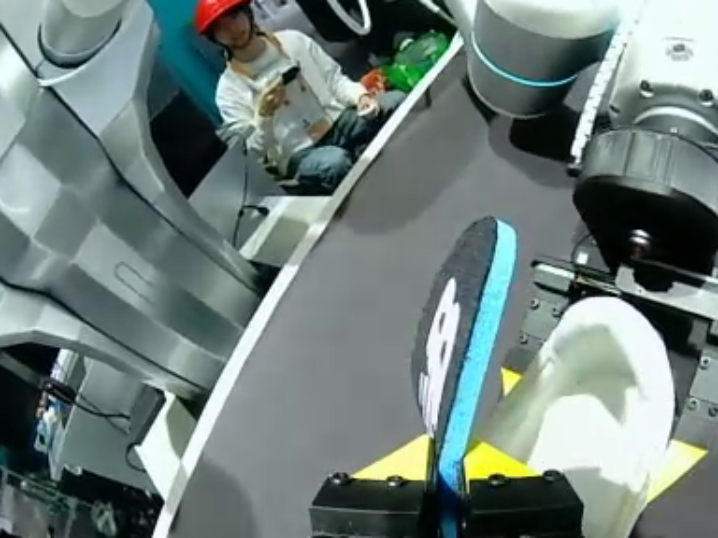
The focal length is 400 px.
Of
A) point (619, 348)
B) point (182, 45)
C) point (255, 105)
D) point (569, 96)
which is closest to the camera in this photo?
point (619, 348)

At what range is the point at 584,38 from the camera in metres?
0.199

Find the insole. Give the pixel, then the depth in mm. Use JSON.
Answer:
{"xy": [453, 331], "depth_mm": 111}

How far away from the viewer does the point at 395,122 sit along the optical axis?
1.833 feet

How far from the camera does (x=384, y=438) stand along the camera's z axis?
0.904 ft

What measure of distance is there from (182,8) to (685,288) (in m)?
2.360

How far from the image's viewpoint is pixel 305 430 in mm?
320

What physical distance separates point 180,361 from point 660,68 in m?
0.794

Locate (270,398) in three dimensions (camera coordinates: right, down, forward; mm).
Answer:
(-90, 123, 366)

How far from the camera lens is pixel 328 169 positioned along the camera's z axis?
1.300m

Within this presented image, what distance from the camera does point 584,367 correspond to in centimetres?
12.2

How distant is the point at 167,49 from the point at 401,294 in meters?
2.035

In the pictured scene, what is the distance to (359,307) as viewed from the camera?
1.203ft

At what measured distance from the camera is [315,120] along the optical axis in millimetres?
1392

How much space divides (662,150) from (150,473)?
108.8cm

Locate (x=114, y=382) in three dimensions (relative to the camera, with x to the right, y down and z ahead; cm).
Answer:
(-71.5, 29.6, 94.5)

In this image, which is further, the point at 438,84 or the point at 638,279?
the point at 438,84
